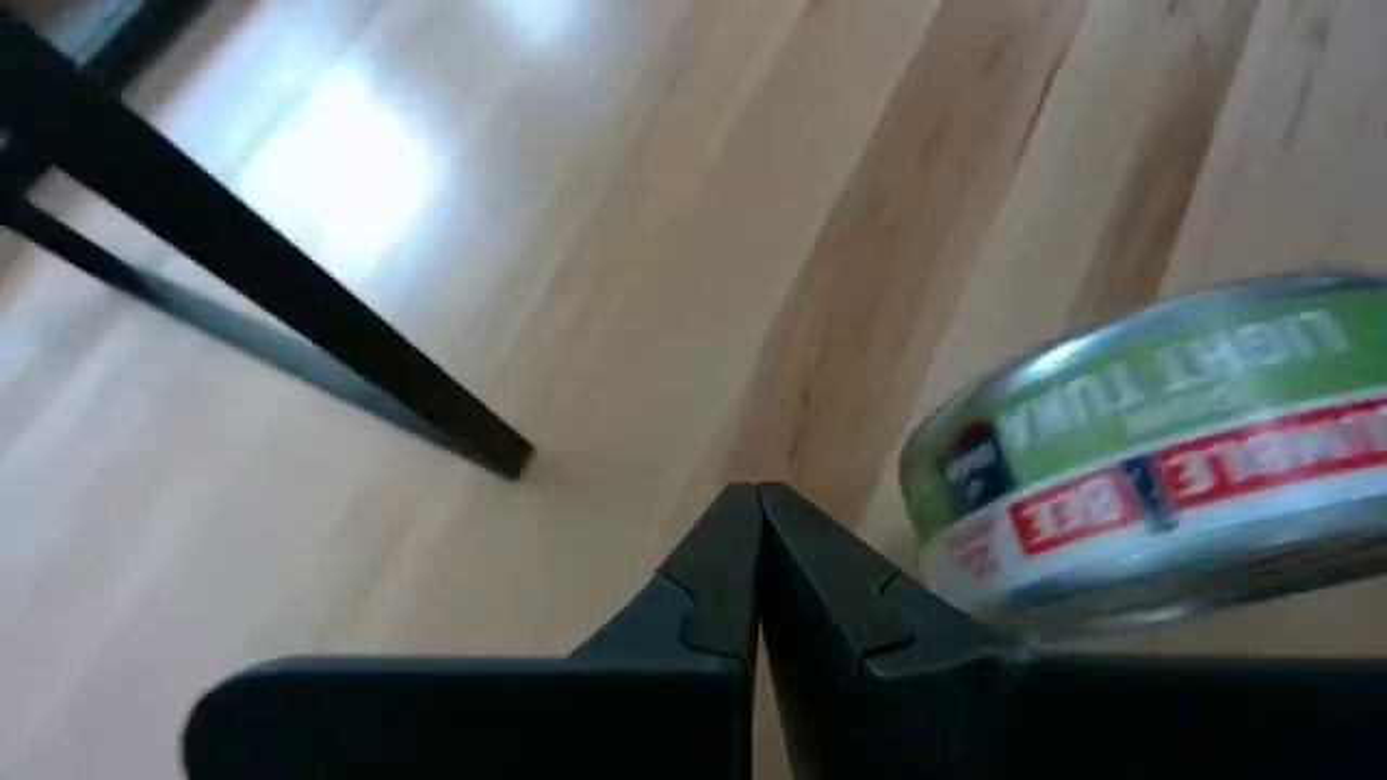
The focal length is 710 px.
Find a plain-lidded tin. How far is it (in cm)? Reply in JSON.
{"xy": [1143, 479], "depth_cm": 8.8}
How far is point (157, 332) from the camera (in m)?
0.248
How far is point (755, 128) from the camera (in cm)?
22.8
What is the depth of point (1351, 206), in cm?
17.7
